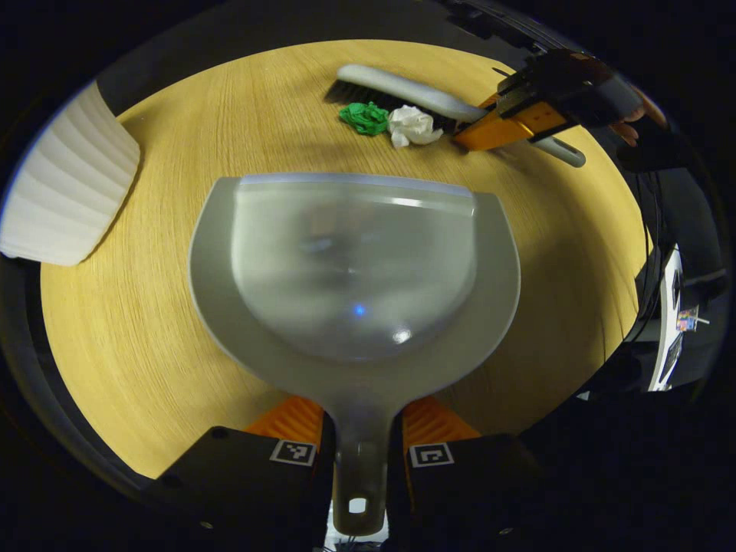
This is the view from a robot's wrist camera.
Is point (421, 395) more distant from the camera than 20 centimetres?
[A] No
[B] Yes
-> [A]
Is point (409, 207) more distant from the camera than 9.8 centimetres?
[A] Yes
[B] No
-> [A]
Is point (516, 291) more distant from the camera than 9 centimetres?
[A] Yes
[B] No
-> [A]
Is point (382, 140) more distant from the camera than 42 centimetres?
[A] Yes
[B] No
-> [B]
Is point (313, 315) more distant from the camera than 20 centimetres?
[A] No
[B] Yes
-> [A]
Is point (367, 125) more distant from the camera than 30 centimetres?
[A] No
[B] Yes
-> [A]
